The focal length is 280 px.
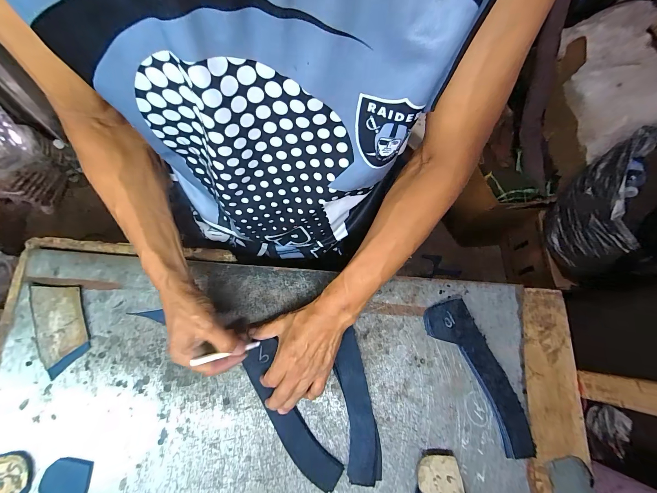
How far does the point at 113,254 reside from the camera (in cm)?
44.4

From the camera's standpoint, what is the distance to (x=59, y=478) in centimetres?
36.7

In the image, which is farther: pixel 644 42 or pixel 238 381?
pixel 644 42

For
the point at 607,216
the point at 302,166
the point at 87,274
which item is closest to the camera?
the point at 302,166

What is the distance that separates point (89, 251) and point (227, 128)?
0.381 m

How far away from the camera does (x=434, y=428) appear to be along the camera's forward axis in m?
0.402

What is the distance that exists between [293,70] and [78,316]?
18.06 inches

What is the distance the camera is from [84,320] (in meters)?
0.409

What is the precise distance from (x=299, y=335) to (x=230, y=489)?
233 millimetres

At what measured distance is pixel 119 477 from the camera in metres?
0.373

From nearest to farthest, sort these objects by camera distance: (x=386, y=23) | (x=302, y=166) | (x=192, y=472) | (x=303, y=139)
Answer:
(x=386, y=23) → (x=303, y=139) → (x=302, y=166) → (x=192, y=472)

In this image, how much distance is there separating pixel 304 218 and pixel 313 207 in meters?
0.027

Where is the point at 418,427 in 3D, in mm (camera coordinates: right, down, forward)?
(128, 259, 401)

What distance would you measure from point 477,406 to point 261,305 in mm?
350

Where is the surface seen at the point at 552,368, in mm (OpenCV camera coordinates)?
(343, 187, 429)

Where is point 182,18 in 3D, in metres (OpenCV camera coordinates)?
(-0.080, -0.126, 0.154)

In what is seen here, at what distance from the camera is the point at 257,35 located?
0.168 metres

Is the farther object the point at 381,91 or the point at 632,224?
the point at 632,224

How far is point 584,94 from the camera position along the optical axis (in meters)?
1.233

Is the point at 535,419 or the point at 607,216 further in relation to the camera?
the point at 607,216

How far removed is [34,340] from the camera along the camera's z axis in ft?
1.308

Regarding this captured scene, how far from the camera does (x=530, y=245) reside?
1.243m
